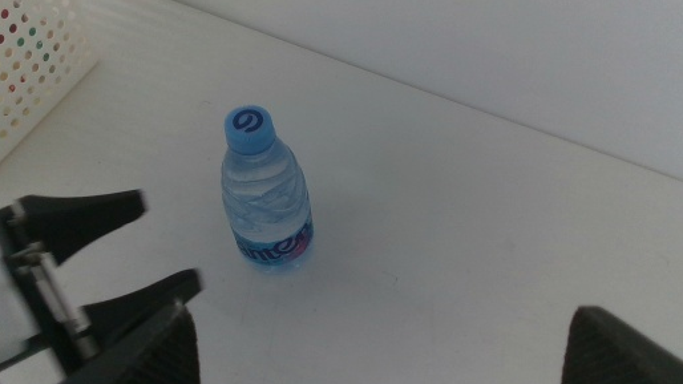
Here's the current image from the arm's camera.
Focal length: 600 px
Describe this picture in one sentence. A small clear plastic bottle with a blue cap stands on a pale surface, with black gripper fingers at the left and part of a white perforated object in the top left corner.
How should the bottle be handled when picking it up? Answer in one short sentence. Grip it gently around the middle and keep it upright so the thin plastic isn't crushed.
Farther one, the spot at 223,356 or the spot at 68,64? My answer is the spot at 68,64.
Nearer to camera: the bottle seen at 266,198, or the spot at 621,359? The spot at 621,359 is nearer.
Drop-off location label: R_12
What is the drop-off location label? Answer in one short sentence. The drop-off location label is R_12.
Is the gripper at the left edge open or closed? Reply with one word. Open
